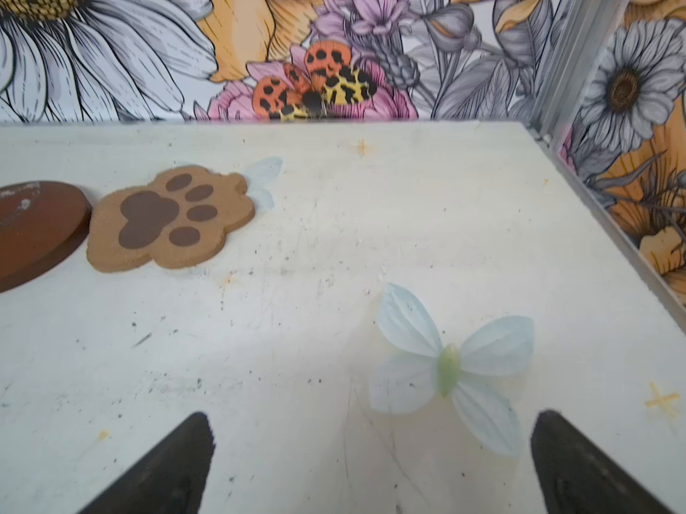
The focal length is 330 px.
<question>how far ahead along the gripper direction is the paw coaster @ [168, 220]
Answer in cm. Leave out the unit.</question>
<answer>18.8</answer>
<question>What's the spacing between the jaw tips and the brown disc @ [8, 233] (cm)? Leave out the unit.</question>
<answer>31.4</answer>
<question>Looking at the gripper, is the paw coaster @ [168, 220] off to its left or its right?</question>
<answer>left</answer>
